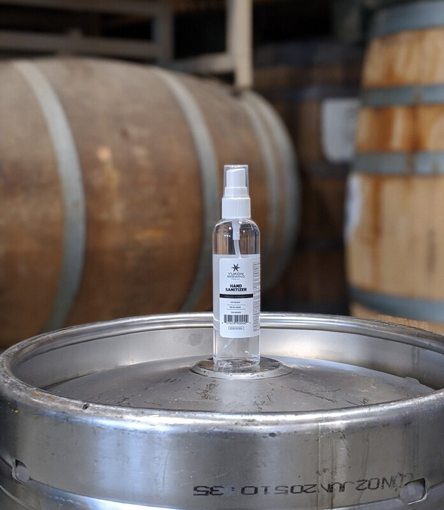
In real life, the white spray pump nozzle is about 0.044 m long.
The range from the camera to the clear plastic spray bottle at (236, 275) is 0.902 m.
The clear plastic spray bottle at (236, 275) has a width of 0.037 m.
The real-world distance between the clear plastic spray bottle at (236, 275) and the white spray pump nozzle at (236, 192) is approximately 0.070 m.
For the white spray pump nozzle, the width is 0.020 m.
